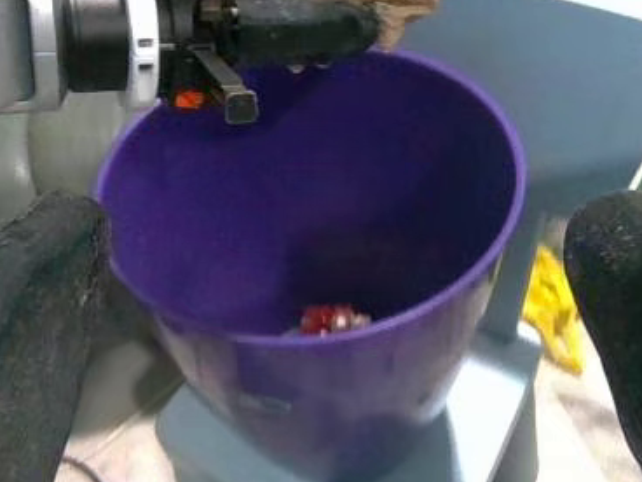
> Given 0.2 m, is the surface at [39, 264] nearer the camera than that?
yes
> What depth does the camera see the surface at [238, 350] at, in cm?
approximately 38.1 cm
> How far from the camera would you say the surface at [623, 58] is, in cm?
approximately 47.4 cm
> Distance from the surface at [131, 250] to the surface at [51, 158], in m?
approximately 0.315 m
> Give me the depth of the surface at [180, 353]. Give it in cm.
approximately 43.2 cm
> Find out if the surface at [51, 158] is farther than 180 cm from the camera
no
